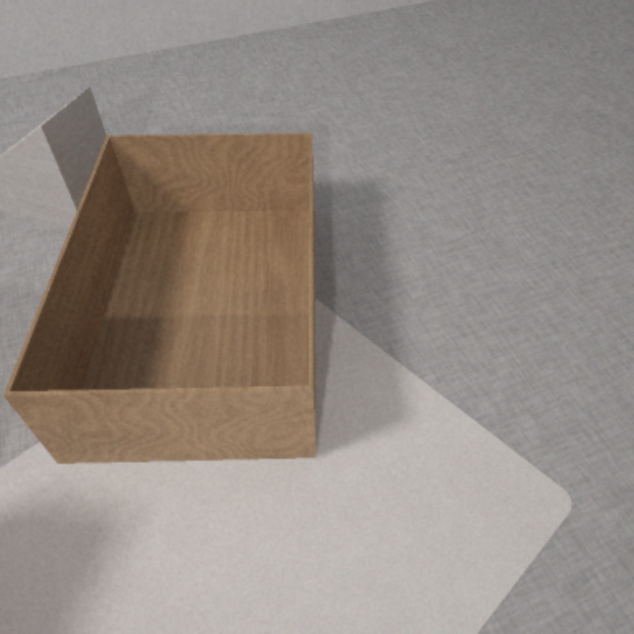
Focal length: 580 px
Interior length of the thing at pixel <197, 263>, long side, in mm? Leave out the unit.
235

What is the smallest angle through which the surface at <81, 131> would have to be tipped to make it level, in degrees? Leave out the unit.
90

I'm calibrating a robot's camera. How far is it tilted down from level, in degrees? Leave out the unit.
50

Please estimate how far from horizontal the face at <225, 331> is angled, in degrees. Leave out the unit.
0

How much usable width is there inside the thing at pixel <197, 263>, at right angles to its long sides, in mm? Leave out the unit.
156

